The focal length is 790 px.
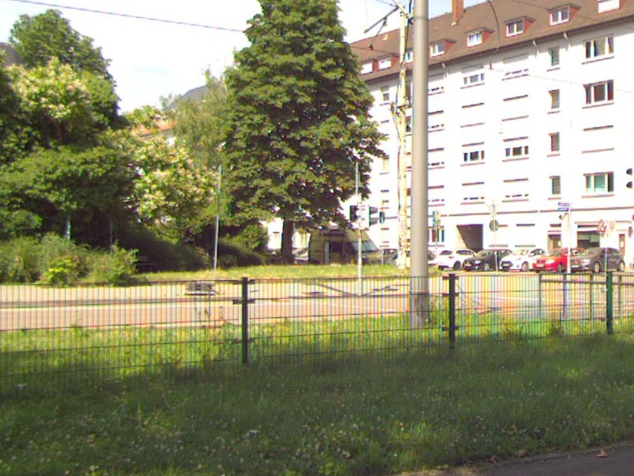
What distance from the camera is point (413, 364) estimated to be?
8723 mm

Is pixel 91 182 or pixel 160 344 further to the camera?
pixel 91 182

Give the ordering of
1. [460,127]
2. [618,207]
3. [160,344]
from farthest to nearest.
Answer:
1. [460,127]
2. [618,207]
3. [160,344]

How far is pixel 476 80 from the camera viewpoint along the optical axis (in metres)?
58.6

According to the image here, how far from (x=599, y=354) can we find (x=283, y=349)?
371 centimetres

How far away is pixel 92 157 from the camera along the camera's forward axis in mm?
31358

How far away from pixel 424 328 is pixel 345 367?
336 cm

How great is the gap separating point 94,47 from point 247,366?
67908 millimetres

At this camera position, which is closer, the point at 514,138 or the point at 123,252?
the point at 123,252

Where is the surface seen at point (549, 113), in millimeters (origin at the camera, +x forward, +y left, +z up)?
(53137, -16015, 8199)

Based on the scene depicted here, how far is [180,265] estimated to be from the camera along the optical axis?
34.0 meters

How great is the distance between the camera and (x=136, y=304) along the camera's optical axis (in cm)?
2149

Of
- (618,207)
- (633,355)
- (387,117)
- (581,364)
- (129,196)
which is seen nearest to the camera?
(581,364)

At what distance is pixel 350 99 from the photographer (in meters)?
45.5

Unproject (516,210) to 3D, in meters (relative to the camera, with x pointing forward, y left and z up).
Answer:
(55.51, -14.35, 1.90)

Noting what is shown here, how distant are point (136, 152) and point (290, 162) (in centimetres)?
1025

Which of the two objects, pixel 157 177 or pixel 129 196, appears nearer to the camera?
pixel 157 177

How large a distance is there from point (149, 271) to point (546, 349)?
22.2 meters

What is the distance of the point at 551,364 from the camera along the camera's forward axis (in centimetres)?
816

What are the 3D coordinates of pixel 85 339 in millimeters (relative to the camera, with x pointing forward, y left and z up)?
(11470, 3173, -1351)

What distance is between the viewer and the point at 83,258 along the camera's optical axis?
32.7m

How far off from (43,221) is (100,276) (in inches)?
244

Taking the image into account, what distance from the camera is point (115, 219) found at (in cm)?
3943
